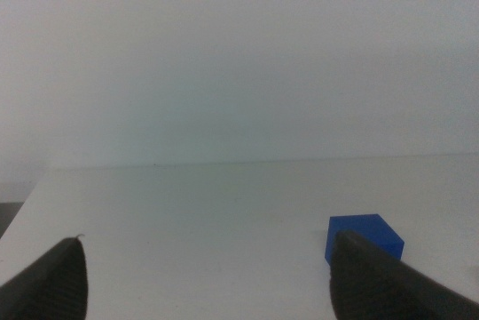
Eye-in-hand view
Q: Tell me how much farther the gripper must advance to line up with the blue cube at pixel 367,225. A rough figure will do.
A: Roughly 9in.
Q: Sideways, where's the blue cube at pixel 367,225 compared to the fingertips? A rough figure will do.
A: Just about 6in right.
